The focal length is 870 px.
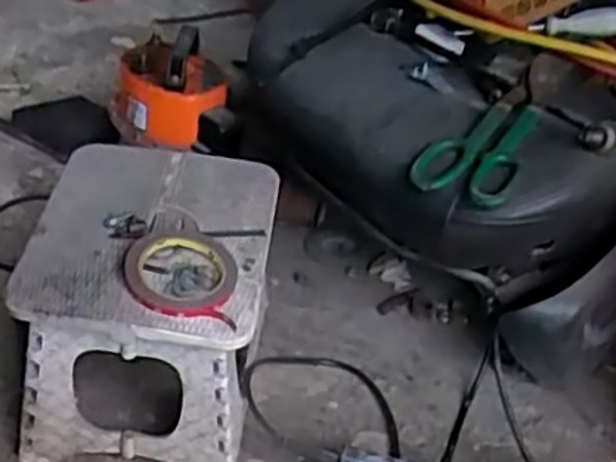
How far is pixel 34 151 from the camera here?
1395 millimetres

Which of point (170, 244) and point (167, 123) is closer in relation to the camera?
point (170, 244)

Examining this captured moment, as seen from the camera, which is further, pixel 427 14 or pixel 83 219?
pixel 427 14

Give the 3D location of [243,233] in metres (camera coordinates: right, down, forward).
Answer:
(-0.067, 0.003, 0.895)

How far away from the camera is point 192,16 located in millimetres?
1823

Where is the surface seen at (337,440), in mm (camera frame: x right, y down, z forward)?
(35, 246, 1003)

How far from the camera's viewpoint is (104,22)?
6.038 ft

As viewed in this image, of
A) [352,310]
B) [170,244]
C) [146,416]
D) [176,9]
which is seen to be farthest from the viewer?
[176,9]

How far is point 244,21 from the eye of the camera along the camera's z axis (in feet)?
5.64

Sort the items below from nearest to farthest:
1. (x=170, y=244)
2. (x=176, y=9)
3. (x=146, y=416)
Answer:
(x=170, y=244), (x=146, y=416), (x=176, y=9)

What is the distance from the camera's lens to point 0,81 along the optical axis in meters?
1.57

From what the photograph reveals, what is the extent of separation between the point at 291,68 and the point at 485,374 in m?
0.45

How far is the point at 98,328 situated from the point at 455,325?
0.55m

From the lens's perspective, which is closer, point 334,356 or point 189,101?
point 334,356

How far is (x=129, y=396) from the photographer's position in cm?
102.8

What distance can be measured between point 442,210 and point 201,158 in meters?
0.30

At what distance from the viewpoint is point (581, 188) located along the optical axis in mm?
861

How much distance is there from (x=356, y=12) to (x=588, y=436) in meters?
0.59

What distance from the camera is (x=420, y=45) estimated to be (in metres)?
1.10

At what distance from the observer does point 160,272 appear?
84.6 centimetres

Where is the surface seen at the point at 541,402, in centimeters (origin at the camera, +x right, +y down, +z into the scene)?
(28.4, 20.9, 105.9)

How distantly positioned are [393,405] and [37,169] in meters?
0.71

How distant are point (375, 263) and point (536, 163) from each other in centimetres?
38.5
